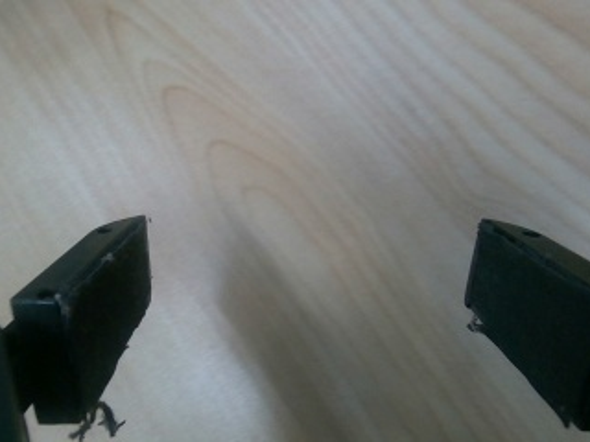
Question: How distant is the surface at [69, 227] from the surface at [94, 395]?
Options: 2.9 cm | 5.2 cm | 1.7 cm | 9.1 cm
Answer: 9.1 cm

Question: How far from the camera would you say the surface at [583, 93] is?
Options: 25.8 cm | 93.3 cm | 49.0 cm | 13.5 cm
Answer: 13.5 cm

Question: closest to cam between the surface at [585, 267] and the surface at [69, 227]?
Options: the surface at [69, 227] | the surface at [585, 267]
Answer: the surface at [585, 267]

Question: Compared to the surface at [94, 395], how much farther from the lens is the surface at [190, 383]?
Options: 2.8 cm | 4.1 cm | 5.9 cm
Answer: 5.9 cm

Question: Estimate the camera's range to the surface at [343, 205].
Options: 13.4 cm | 27.4 cm
Answer: 13.4 cm

Question: please estimate depth for the surface at [436, 347]
Options: 23.4 cm | 12.4 cm
Answer: 12.4 cm

Question: Measure how far the surface at [583, 93] and the surface at [585, 267] are from each other.
Options: 9.1 cm | 16.4 cm
Answer: 9.1 cm

Question: Length of the straight line joining the surface at [190, 383] and the surface at [436, 347]?
Options: 7.8 cm | 12.8 cm
Answer: 7.8 cm

